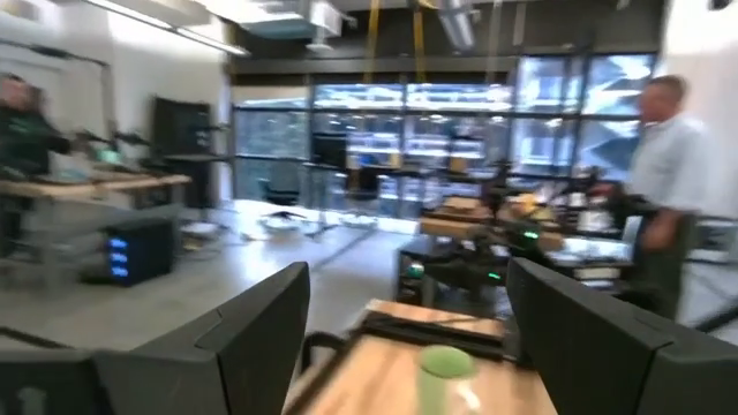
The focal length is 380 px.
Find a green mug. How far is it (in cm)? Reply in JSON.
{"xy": [446, 397], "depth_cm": 54.0}
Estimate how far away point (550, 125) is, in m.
4.064
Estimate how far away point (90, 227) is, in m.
2.559
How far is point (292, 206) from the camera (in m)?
4.414
